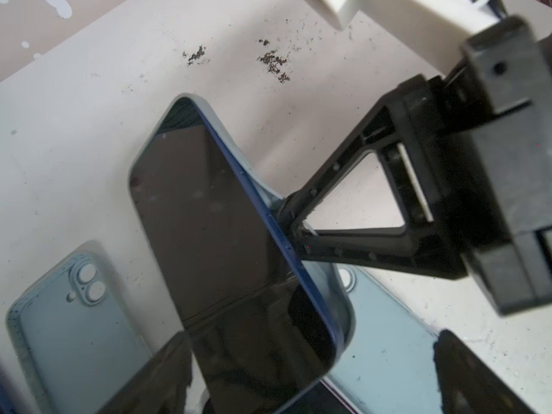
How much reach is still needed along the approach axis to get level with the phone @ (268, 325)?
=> 2.6 centimeters more.
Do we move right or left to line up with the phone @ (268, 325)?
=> Left, that's it.
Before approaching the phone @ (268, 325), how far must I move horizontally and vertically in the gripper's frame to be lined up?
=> The gripper should go 1.8 centimeters left and 2.3 centimeters down.
